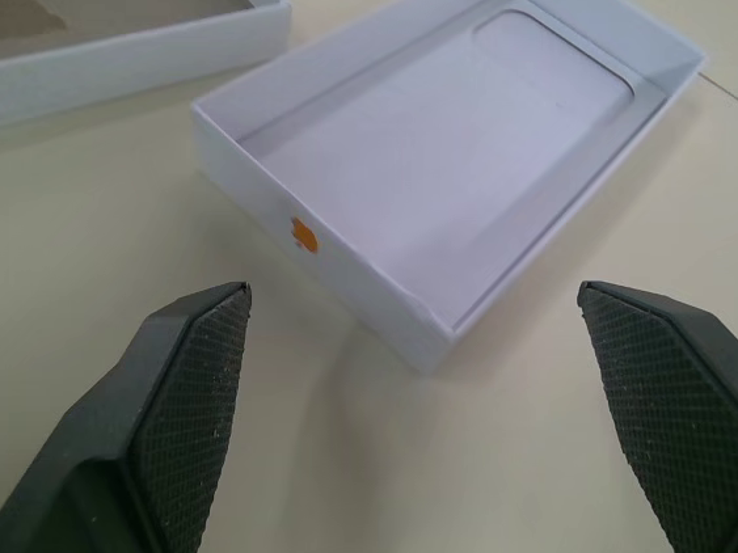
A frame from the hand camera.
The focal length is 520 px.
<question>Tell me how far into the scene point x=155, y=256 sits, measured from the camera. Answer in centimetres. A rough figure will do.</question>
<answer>approx. 15 cm</answer>
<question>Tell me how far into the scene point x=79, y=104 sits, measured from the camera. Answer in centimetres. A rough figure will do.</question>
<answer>approx. 16 cm</answer>
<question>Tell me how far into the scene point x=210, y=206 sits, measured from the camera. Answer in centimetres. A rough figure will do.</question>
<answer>approx. 16 cm</answer>
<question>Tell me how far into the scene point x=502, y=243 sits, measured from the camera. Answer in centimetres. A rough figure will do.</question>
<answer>approx. 17 cm</answer>
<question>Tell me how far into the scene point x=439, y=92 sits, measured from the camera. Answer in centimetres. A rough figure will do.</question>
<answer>approx. 21 cm</answer>
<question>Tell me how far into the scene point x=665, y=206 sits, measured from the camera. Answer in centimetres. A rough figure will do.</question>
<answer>approx. 20 cm</answer>
